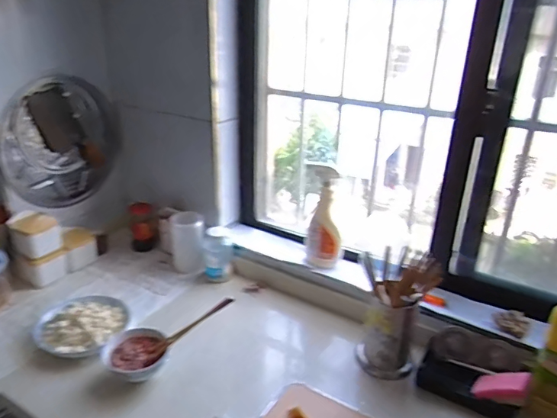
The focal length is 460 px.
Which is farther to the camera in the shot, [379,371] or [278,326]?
[278,326]

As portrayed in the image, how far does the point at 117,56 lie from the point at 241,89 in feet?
1.213

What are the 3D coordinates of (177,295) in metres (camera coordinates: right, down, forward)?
(-0.261, 0.224, 1.184)

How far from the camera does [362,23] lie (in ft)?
3.732

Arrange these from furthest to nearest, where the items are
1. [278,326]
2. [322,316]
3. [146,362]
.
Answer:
1. [278,326]
2. [322,316]
3. [146,362]

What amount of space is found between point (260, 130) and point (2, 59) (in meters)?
0.648

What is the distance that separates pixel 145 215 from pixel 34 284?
1.112 feet

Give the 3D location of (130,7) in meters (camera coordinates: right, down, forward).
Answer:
(-0.386, -0.527, 1.200)

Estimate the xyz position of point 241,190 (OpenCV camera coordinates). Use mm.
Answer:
(-106, -53, 1320)

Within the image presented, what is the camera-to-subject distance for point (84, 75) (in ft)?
4.075

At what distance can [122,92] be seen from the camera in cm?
130.6

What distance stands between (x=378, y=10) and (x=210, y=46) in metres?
0.408

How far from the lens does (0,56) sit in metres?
1.064

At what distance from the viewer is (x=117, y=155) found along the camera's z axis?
1.355 m

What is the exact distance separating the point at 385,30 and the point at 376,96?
16.0 centimetres

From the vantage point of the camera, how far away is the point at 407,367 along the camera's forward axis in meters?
1.006

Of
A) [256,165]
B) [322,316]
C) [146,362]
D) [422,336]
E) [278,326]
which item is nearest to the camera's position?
[146,362]

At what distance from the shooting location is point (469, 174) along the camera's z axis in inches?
41.68

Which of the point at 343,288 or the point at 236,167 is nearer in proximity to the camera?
the point at 343,288

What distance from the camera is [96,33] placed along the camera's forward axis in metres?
1.223

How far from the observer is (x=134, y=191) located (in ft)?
4.594

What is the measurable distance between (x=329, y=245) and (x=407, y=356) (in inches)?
12.30

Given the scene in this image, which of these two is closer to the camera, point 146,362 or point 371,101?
point 146,362
